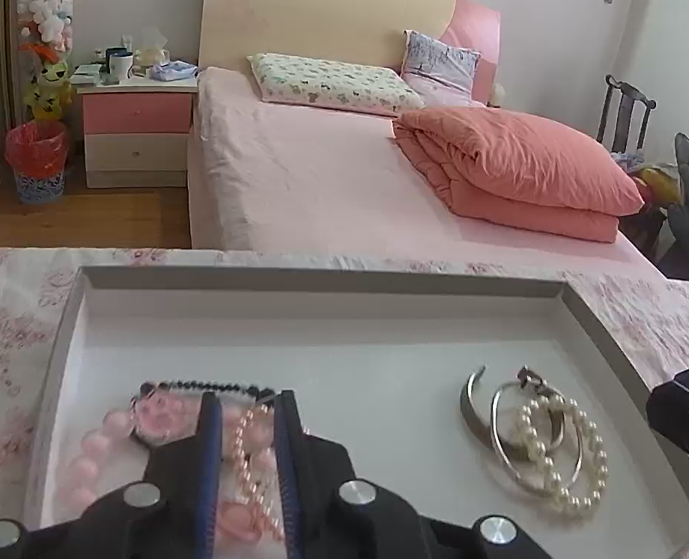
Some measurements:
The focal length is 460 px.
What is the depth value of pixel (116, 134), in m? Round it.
1.57m
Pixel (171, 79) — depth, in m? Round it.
1.57m
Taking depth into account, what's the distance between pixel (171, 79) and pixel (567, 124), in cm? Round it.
242cm
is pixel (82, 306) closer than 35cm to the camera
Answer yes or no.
yes
